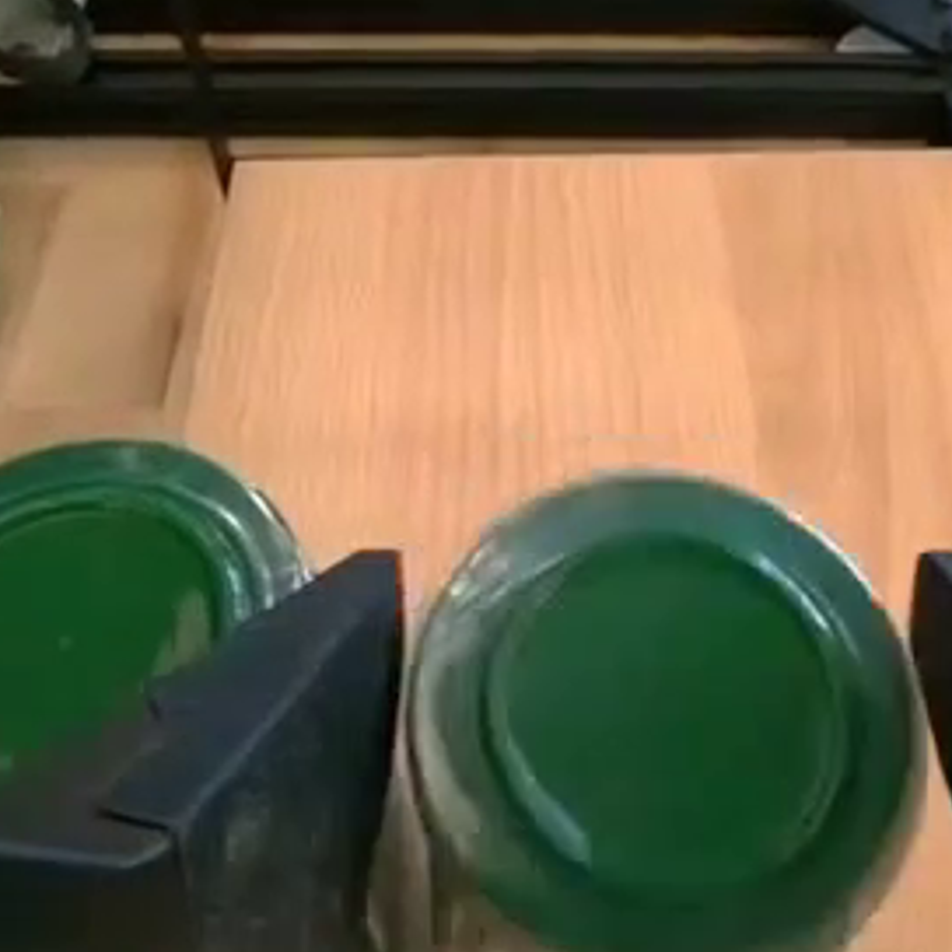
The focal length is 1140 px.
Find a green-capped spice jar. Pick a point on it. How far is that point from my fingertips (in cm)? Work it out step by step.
Where the fingertips would meet: pixel (665, 592), depth ≈ 10.9 cm
Green-capped spice jar: pixel (663, 691), depth ≈ 9.6 cm
Ahead = object depth - fingertip depth = 9.6 - 10.9 = -1.3 cm
Right of the fingertips ≈ -0.1 cm
Down from the fingertips ≈ 0.6 cm
Straight-line distance = √(ahead² + right² + down²) = √((-1.3)² + (-0.1)² + 0.6²) = 1.4 cm
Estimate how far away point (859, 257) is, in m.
0.27
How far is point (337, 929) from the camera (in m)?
0.08
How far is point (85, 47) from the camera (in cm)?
35.1
